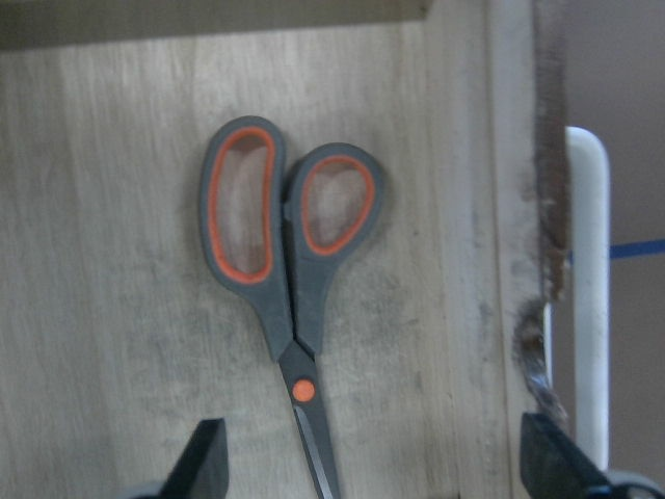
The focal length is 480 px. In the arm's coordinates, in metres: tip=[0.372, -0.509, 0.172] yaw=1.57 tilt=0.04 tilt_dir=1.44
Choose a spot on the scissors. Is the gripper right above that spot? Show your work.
Scissors: at (295, 312)
Spot straight below the gripper: (356, 359)
Offset right in the image ≈ -0.027 m
Offset up in the image ≈ 0.024 m
Image right, in the arm's axes = (cos(yaw), sin(yaw)) = (cos(1.57), sin(1.57)) = (0.001, 1.000)
Image up, in the arm's axes = (-sin(yaw), cos(yaw)) = (-1.000, 0.001)
Move = offset right × image right + offset up × image up = -0.027 × (0.001, 1.000) + 0.024 × (-1.000, 0.001) = (-0.024, -0.027) m
Goal = tip + move = (0.372, -0.509) + (-0.024, -0.027) = (0.348, -0.536) m
Length of the move = √((-0.024)² + (-0.027)²) = 0.036 m
Lined up (within 0.02 m)? 0.036 ≥ 0.02, so no
